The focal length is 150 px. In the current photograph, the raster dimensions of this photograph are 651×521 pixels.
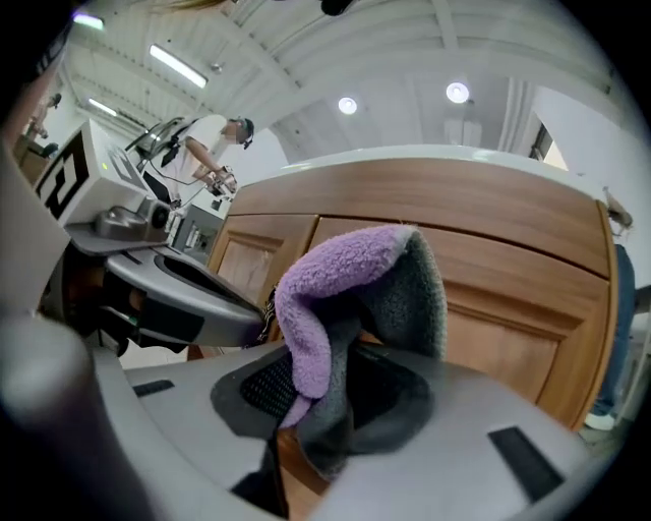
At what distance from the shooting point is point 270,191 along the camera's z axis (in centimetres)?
22.6

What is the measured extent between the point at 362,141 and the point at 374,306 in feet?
19.163

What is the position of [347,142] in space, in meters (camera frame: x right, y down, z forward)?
(0.717, -4.026, 4.358)

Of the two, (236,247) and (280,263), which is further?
(236,247)

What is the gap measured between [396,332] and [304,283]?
62 mm

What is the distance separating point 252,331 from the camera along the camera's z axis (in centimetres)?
9.3

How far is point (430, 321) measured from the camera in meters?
0.067

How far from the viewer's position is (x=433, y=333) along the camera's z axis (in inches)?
2.58

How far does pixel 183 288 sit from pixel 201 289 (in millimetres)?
13

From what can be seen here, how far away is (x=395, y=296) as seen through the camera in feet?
0.254

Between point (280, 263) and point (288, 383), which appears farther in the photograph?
point (280, 263)

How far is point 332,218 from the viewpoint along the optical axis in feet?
0.474

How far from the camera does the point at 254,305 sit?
0.109 meters

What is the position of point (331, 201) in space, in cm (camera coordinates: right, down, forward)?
(0.5, -6.2, 15.1)

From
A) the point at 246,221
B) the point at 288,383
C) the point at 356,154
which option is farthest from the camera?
the point at 246,221

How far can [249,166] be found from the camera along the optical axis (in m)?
3.068

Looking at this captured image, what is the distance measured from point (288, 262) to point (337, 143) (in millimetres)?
5949
